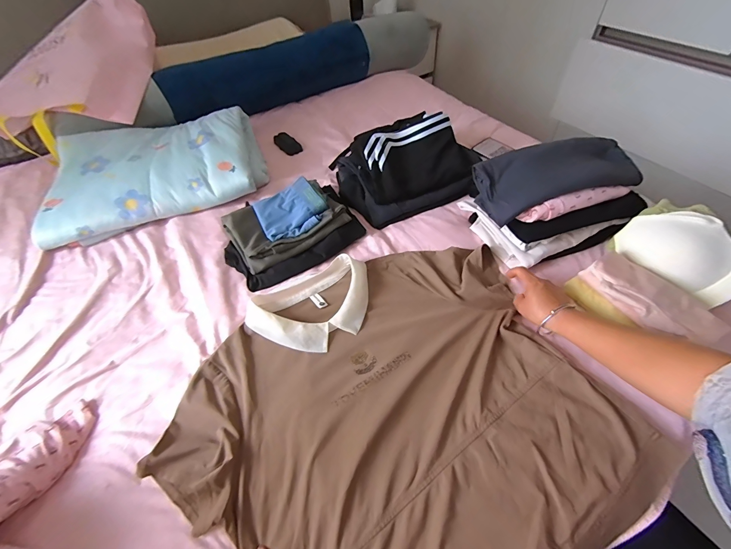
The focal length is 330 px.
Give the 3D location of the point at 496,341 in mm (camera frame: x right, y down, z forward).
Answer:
(222, 113, 562)

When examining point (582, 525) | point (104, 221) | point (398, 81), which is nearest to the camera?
point (582, 525)

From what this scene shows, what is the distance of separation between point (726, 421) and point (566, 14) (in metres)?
1.805

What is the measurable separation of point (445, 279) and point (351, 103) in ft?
2.664

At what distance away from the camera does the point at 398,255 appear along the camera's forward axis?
2.255ft

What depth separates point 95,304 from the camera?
2.153ft

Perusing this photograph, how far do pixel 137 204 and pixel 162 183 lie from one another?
0.242 feet

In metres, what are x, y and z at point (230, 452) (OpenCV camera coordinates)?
(-0.190, 0.249, 0.465)

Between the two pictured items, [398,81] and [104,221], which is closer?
[104,221]

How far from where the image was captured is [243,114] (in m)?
1.027

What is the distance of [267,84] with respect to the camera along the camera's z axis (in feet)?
3.731

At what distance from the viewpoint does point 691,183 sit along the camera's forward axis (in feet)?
3.537

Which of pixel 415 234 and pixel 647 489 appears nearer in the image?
pixel 647 489

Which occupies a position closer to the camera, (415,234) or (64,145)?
(415,234)

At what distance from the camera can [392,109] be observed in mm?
1094

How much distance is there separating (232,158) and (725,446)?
938mm

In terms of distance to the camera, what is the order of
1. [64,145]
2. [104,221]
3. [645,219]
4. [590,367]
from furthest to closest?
1. [64,145]
2. [104,221]
3. [645,219]
4. [590,367]

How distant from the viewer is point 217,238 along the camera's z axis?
749mm

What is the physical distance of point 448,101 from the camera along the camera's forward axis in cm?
110.4

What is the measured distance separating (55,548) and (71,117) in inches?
38.93

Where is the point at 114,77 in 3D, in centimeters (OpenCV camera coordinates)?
(-70.2, -55.0, 92.7)

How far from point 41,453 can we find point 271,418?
1.080ft

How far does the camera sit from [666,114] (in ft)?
3.626
